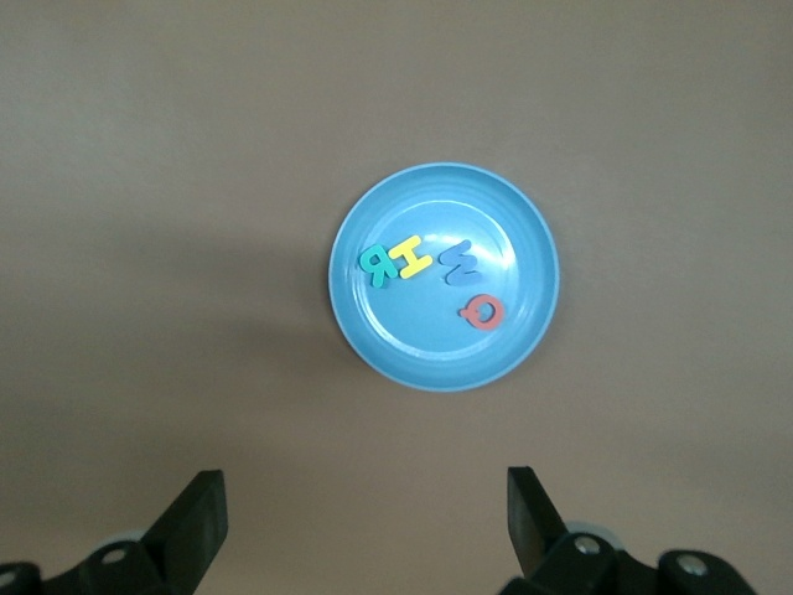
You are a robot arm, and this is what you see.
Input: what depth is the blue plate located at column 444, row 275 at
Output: The camera is 427 millimetres from the blue plate located at column 444, row 275.
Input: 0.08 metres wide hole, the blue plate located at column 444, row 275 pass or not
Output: nope
